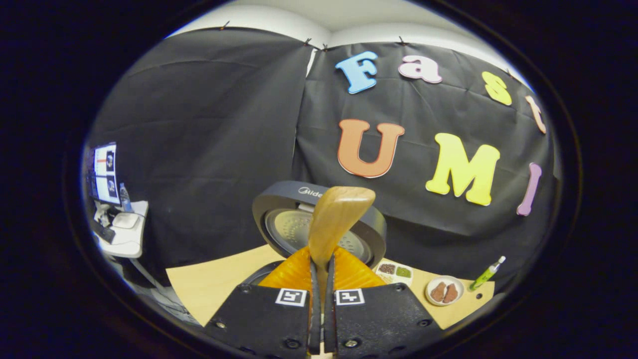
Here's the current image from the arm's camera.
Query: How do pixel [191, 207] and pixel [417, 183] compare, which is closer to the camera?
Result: pixel [417, 183]
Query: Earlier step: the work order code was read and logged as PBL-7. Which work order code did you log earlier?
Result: The work order code I logged was PBL-7.
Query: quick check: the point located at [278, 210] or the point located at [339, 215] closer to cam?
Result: the point located at [339, 215]
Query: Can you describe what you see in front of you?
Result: My gripper is holding a wooden-looking object in front of a round dark appliance on a table, with small food items to the right and colourful letters on a black curtain behind.
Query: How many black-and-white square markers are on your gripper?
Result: Two markers.
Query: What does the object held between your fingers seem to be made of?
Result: It seems to be made of wood.
